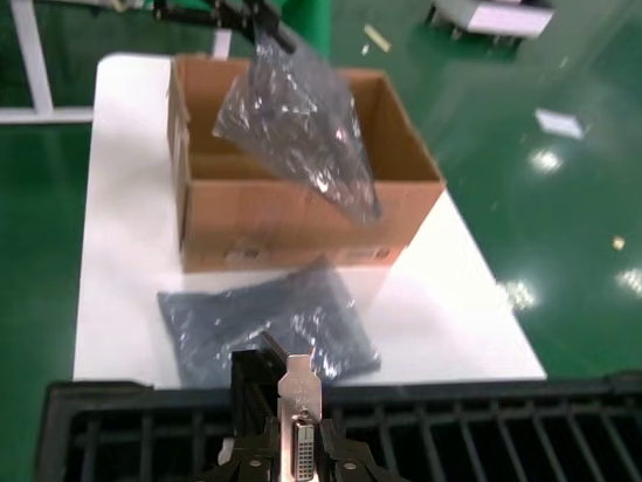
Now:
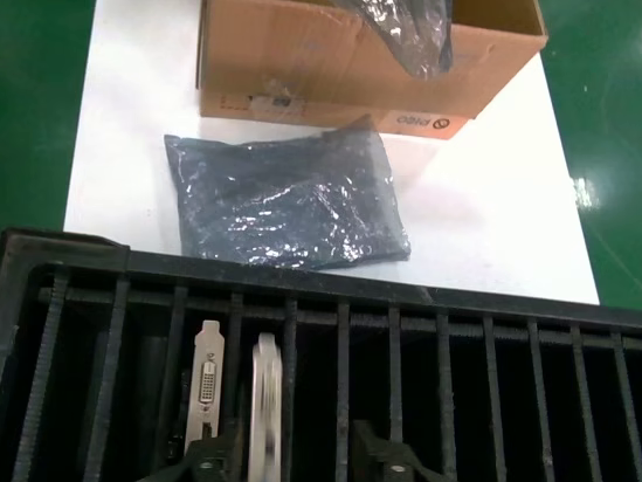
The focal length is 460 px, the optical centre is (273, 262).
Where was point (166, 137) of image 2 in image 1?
[158, 294]
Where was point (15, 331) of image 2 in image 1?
[63, 475]
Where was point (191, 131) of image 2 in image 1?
[176, 286]
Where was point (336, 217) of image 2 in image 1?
[312, 342]
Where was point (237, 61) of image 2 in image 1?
[214, 227]
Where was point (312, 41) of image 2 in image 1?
[272, 206]
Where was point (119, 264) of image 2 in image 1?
[145, 403]
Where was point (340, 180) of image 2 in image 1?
[311, 311]
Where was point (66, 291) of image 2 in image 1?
[98, 435]
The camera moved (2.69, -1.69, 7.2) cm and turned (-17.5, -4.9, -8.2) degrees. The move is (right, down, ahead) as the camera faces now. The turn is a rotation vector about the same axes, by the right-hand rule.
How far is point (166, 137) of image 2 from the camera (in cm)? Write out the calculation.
In image 1: (158, 294)
Lens distortion: small
Corrected for the turn = (158, 294) rotated by (17.5, 4.9, 8.2) degrees = (203, 138)
Disparity in x = 203 − 166 = 37 px
Pixels from centre = 203 − 273 = -70 px
Depth = (focal length × move right − pixels from centre × move ahead) / disparity = (460 × 2.69 − (-70) × 7.2) / 37 = (1237.4 − (-504)) / 37 = 1741.4 / 37 = 47.1 cm
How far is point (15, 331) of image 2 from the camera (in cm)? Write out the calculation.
In image 1: (63, 475)
Lens distortion: small
Corrected for the turn = (63, 475) rotated by (17.5, 4.9, 8.2) degrees = (107, 292)
Disparity in x = 107 − 15 = 92 px
Pixels from centre = 107 − 273 = -166 px
Depth = (focal length × move right − pixels from centre × move ahead) / disparity = (460 × 2.69 − (-166) × 7.2) / 92 = (1237.4 − (-1195.2)) / 92 = 2432.6 / 92 = 26.4 cm
